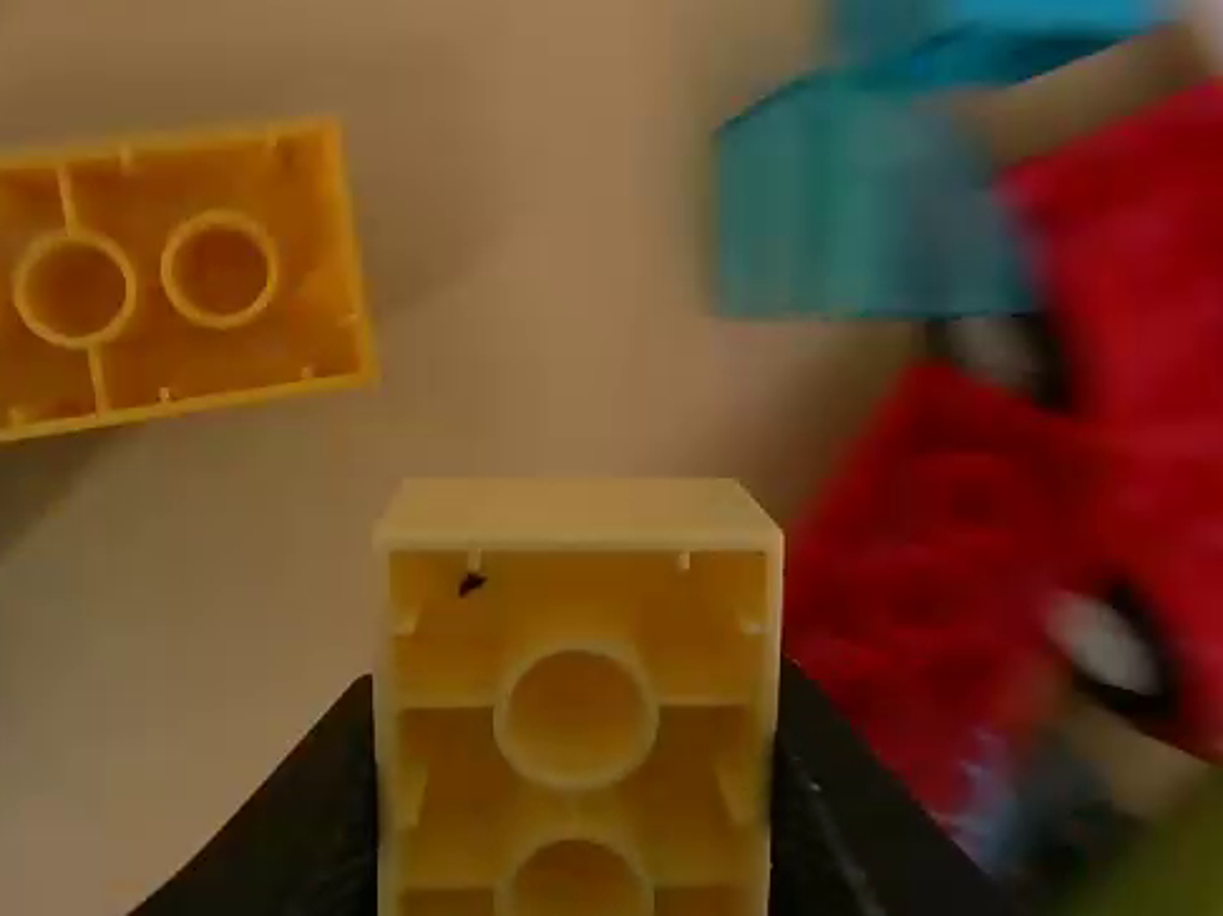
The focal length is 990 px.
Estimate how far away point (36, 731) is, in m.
0.140
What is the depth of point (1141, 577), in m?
0.144
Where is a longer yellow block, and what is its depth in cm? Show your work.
Position in the image: (149, 346)
Endpoints: (41, 157), (72, 432)
Size in the image = sqrt((72 - 41)^2 + (432 - 157)^2) = 277 px
True size ≈ 3.3 cm
Distance from the camera = focal length * true size / size in the image = 990 * 3.3 / 277 = 11.8 cm
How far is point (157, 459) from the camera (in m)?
0.142
